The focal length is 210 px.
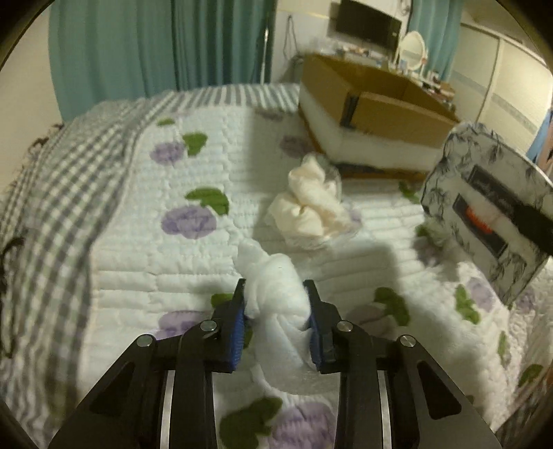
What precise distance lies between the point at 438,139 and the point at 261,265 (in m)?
0.26

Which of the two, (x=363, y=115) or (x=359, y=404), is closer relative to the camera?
(x=359, y=404)

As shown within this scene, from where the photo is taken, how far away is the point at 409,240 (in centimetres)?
21.8

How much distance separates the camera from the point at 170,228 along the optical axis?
19.7cm

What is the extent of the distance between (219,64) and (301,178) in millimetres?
2136

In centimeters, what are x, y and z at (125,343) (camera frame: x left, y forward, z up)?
(12.4, 12.4, -9.2)

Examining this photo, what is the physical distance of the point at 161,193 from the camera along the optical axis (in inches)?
8.71

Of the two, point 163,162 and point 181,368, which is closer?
point 181,368

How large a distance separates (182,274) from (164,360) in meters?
0.12

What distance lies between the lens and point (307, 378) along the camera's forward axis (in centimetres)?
8.2

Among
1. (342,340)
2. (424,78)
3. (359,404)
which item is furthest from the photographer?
(424,78)

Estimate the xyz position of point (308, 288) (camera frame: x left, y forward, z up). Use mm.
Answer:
(-17, 111, -31)

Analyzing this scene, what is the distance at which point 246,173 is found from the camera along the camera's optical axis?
0.25 metres

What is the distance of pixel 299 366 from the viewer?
0.08m

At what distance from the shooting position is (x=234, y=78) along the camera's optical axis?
1677mm

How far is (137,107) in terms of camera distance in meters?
0.37

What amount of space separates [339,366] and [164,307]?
0.14 meters

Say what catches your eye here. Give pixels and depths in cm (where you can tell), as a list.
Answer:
- grey checked blanket (52,193)
- knotted white cloth (277,287): 10.5 cm
